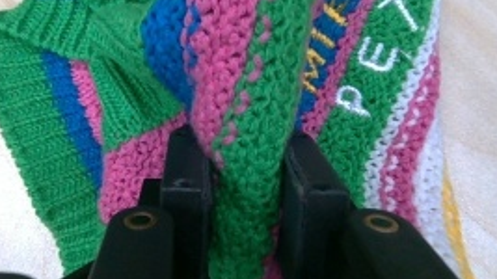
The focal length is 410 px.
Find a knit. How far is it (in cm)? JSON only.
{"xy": [239, 19], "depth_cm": 7.7}
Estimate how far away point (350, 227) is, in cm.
6.5
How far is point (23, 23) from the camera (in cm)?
10.0
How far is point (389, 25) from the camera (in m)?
0.095
